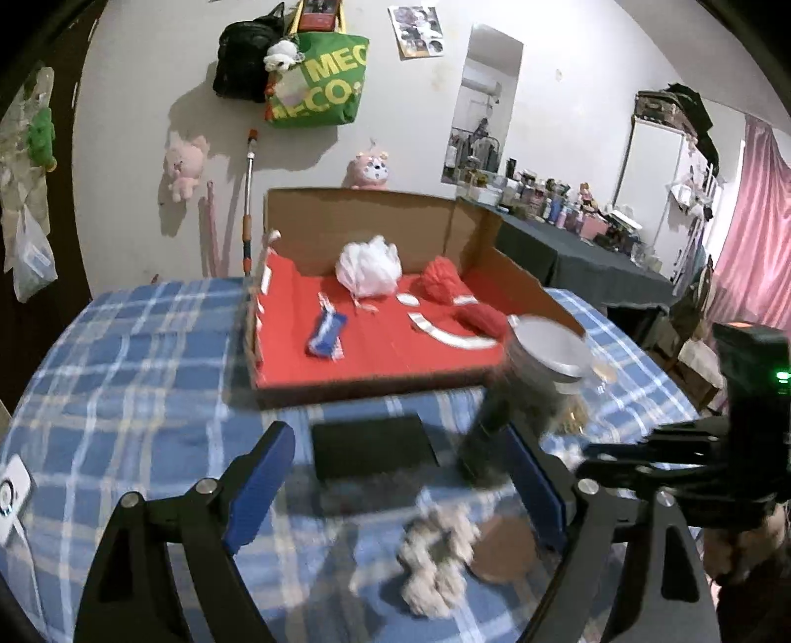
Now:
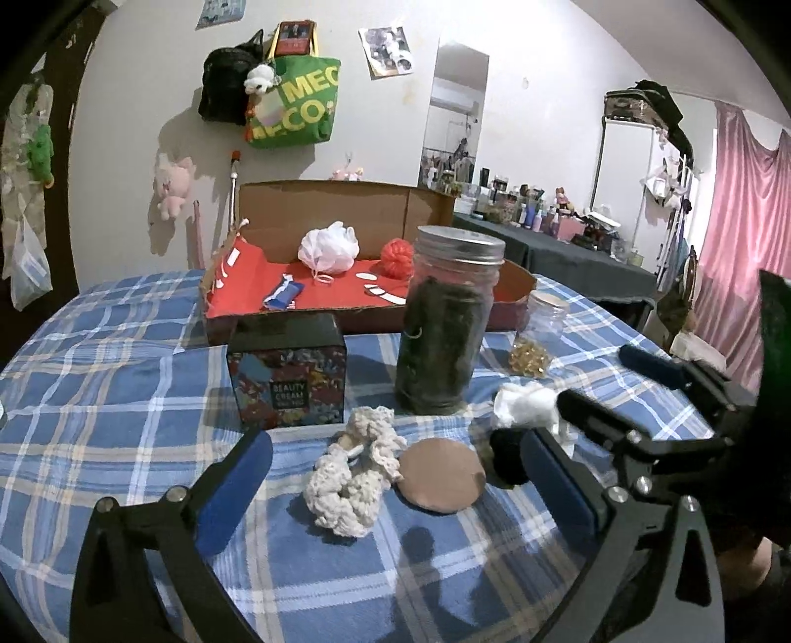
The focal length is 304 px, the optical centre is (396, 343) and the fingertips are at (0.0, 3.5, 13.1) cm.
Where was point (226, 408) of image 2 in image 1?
[296, 491]
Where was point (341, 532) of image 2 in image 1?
[433, 618]
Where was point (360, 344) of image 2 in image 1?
[418, 405]
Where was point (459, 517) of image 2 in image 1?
[514, 585]
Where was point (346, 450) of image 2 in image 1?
[425, 538]
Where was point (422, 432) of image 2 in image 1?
[486, 511]
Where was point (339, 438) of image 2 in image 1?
[416, 526]
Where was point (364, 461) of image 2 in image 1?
[442, 550]
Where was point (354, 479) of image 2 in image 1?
[440, 573]
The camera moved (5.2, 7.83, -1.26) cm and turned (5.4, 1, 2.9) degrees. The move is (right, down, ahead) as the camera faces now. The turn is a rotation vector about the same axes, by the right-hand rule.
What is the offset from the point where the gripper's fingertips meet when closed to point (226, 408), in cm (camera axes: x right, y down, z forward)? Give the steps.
Match in image 1: (296, 491)
Lens distortion: too large to triangulate
Estimated depth ~ 18.7 cm
Right of the camera ~ -12.0 cm
Down from the camera ~ 4.6 cm
From the fingertips = (right, down, depth) - fingertips = (-12.0, 4.6, 18.7) - (0.0, 3.5, 13.1) = (-12.0, 1.1, 5.6) cm
Would closing now pinch that exact spot? no
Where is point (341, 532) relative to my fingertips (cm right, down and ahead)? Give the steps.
Match in image 1: (433, 618)
Lens distortion: too large to triangulate
Estimated depth ~ 11.7 cm
Right of the camera ~ -2.5 cm
Down from the camera ~ 8.6 cm
From the fingertips = (right, down, depth) - fingertips = (-2.5, 8.6, 11.7) - (0.0, 3.5, 13.1) = (-2.5, 5.1, -1.4) cm
Would closing now pinch that exact spot? no
